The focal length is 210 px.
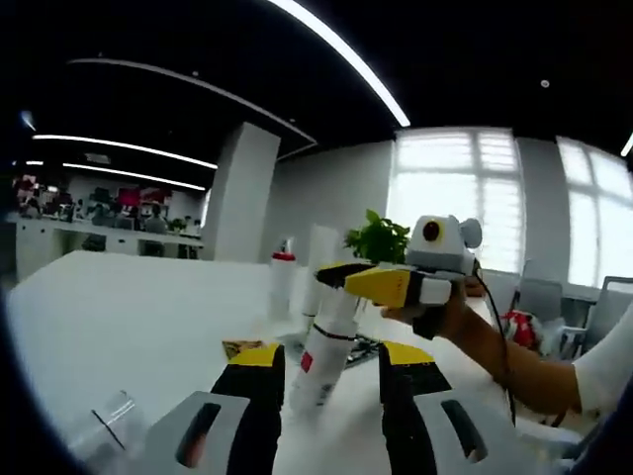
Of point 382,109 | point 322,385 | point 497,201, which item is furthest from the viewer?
point 382,109

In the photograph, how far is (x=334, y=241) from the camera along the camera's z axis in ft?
1.27

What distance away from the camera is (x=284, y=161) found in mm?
4099

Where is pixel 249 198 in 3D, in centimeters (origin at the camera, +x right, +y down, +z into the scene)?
(-109.7, -73.0, 281.2)

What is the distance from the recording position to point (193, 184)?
174.75 inches

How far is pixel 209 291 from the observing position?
1.602 ft

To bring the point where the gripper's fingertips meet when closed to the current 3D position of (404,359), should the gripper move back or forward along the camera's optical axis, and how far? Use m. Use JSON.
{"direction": "back", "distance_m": 0.042}

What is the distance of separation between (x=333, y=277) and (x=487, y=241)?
2397 millimetres

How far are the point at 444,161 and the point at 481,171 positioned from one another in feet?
1.61

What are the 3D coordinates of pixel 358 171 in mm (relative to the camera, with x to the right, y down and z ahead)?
(471, -1127, 2881)

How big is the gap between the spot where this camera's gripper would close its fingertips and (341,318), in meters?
0.03

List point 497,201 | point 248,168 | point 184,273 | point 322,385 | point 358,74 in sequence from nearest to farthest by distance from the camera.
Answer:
point 322,385
point 184,273
point 358,74
point 497,201
point 248,168

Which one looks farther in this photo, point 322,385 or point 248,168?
point 248,168

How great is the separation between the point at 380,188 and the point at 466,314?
2636 millimetres

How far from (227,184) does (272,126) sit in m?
1.19

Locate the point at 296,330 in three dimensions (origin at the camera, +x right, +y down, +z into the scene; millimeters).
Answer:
(-56, 150, 367)

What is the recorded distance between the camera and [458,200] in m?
2.03

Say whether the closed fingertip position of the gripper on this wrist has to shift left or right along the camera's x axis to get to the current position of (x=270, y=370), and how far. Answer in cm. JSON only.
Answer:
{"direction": "left", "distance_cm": 2.1}

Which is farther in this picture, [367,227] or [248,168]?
[248,168]

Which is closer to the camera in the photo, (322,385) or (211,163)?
(322,385)

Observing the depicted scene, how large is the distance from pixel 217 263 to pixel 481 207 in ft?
8.26

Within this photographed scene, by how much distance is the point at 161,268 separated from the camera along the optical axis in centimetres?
57.7

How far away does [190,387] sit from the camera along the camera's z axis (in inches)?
5.69

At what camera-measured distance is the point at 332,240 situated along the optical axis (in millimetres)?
382

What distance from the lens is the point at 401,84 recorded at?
172.0 centimetres

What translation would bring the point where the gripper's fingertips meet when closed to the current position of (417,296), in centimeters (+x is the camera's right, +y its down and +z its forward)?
(7.7, -1.2, 3.2)

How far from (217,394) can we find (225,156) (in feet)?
11.35
